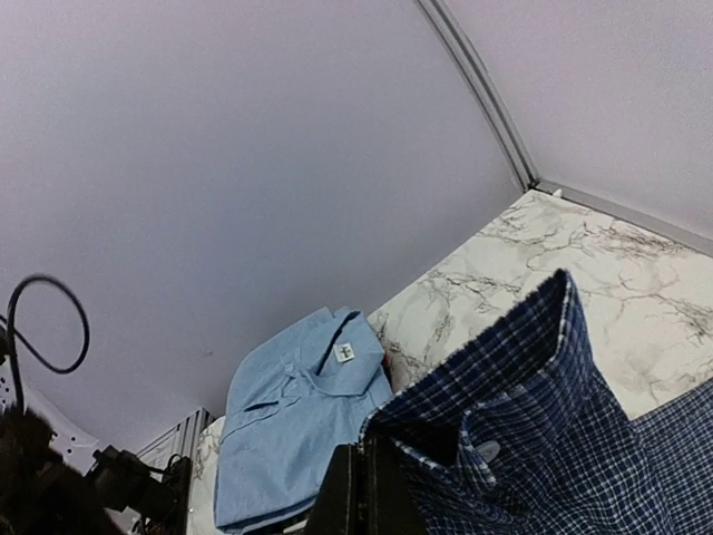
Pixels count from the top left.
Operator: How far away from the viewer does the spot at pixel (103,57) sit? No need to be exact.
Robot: 43 cm
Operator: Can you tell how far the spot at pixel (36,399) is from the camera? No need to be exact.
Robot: 38 cm
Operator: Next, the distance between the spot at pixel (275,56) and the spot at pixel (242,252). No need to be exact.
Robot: 30 cm
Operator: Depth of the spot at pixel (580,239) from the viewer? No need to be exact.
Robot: 41 cm
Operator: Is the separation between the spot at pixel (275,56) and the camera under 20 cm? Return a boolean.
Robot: False
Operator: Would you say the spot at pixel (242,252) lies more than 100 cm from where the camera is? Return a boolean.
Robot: False
